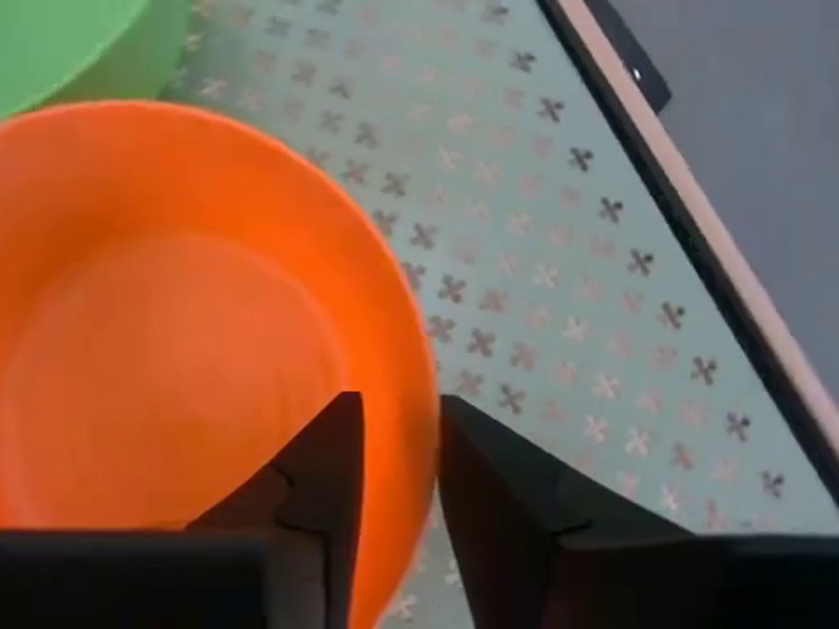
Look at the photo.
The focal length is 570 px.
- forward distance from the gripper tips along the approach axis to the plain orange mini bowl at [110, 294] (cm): 3.7
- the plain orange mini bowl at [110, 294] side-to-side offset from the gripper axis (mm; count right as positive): -68
